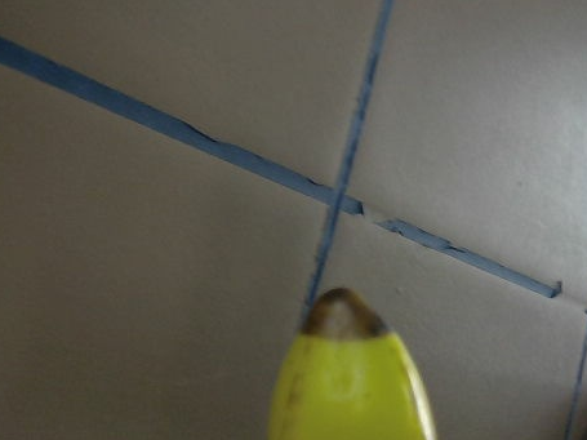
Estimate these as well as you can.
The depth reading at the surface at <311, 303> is 37.2 cm.
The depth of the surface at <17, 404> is 26.8 cm.
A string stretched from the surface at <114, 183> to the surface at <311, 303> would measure 14.8 cm.
